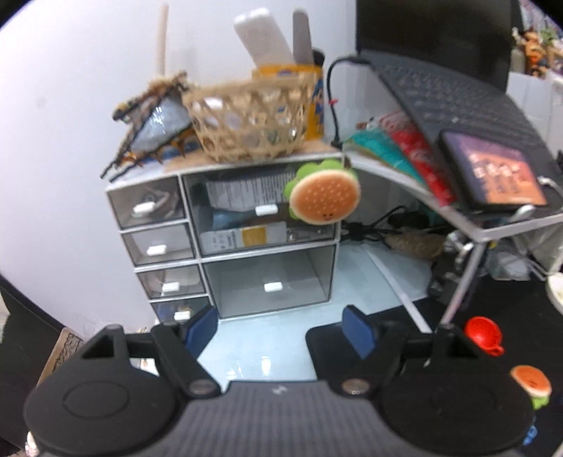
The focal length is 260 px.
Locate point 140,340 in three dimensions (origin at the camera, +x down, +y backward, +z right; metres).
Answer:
(0.035, -0.084, -0.053)

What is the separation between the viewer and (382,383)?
0.06m

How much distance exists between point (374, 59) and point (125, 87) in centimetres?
32.5

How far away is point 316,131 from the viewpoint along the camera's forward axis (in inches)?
10.95

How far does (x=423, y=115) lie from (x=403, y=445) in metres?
0.25

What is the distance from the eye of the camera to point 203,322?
117mm

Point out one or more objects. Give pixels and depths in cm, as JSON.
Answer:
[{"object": "large bottom drawer", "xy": [269, 281], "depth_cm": 29.1}]

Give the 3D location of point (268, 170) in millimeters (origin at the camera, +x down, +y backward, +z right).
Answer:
(-68, -221, -10)

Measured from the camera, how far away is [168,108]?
231mm

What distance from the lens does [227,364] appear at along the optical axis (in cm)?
25.7

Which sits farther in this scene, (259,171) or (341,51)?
(341,51)

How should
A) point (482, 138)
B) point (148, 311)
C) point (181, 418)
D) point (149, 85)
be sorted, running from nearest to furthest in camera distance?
point (181, 418), point (482, 138), point (149, 85), point (148, 311)

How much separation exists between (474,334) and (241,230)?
285 millimetres

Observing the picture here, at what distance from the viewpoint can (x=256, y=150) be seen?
0.643 ft

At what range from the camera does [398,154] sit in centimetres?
26.8

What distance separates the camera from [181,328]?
0.331 feet

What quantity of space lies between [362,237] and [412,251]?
0.280ft

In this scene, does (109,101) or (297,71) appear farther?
(109,101)
